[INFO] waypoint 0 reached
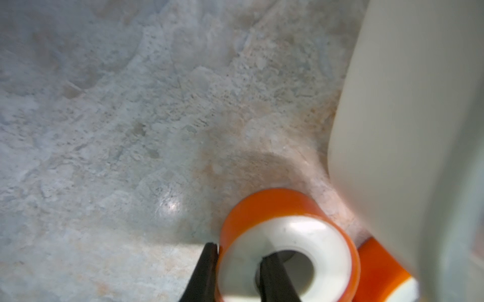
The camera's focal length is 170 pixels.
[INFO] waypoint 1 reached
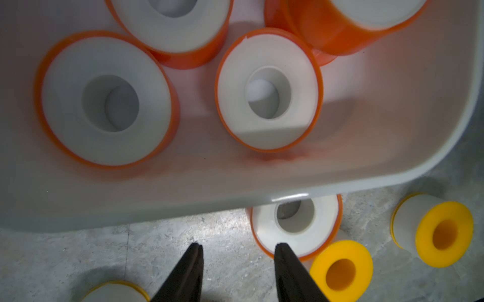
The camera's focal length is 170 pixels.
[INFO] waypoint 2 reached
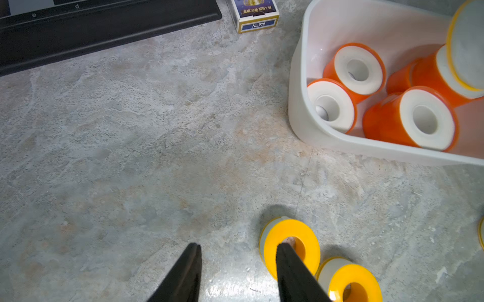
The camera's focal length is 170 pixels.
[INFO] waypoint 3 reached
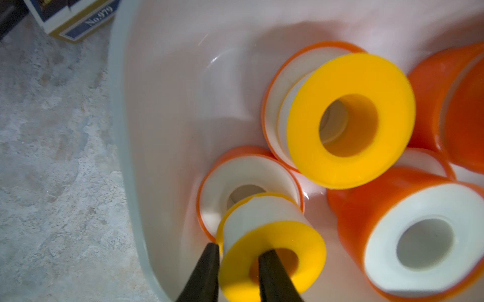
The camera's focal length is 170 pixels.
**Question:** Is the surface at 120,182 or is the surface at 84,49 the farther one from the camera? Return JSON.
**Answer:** {"estimate": "surface at 120,182"}

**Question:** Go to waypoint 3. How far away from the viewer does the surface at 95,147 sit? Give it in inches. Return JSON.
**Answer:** {"estimate_in": 5.5}

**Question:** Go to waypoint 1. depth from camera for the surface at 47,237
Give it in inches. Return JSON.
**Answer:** {"estimate_in": 5.3}

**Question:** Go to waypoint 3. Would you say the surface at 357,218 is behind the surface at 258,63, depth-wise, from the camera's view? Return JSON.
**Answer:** {"estimate": false}

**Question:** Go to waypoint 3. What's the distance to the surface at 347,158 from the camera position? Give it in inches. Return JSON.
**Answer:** {"estimate_in": 3.2}

